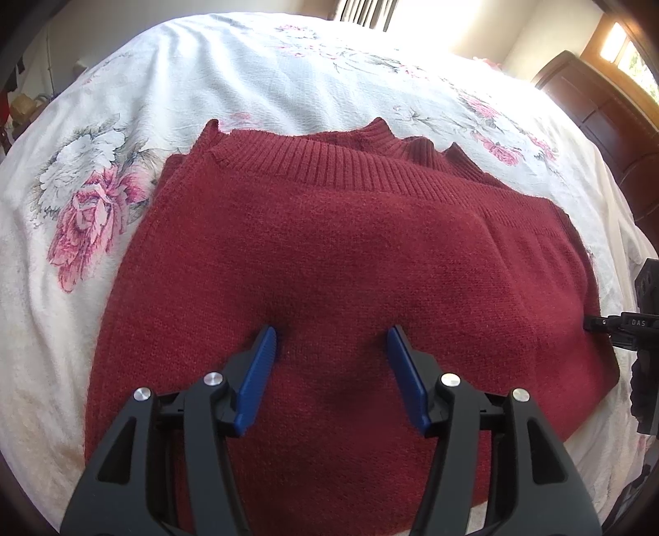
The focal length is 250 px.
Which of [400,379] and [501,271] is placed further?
[501,271]

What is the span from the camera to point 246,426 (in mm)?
64

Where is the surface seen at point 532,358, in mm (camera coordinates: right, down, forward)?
(128, 55, 115)

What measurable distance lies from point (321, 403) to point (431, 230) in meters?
0.122

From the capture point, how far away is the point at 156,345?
86 millimetres

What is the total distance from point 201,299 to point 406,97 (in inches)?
17.74

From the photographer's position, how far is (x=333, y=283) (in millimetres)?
125

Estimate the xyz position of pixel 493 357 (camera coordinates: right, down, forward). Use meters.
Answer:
(0.090, 0.048, 0.113)

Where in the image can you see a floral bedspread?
(124, 103)

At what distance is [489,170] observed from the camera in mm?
280

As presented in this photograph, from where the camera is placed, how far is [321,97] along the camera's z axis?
28.2 centimetres

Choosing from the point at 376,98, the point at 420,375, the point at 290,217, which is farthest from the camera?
the point at 376,98

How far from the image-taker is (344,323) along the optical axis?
116 mm

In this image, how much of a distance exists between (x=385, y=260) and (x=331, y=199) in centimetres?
5.2

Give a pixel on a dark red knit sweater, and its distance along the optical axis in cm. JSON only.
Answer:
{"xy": [330, 256], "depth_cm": 13.1}

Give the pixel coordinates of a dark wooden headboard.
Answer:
(597, 103)

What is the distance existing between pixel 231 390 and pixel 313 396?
0.041m

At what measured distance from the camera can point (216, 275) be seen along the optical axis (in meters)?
0.114

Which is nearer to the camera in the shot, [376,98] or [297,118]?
[297,118]

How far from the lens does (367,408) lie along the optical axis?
99 millimetres
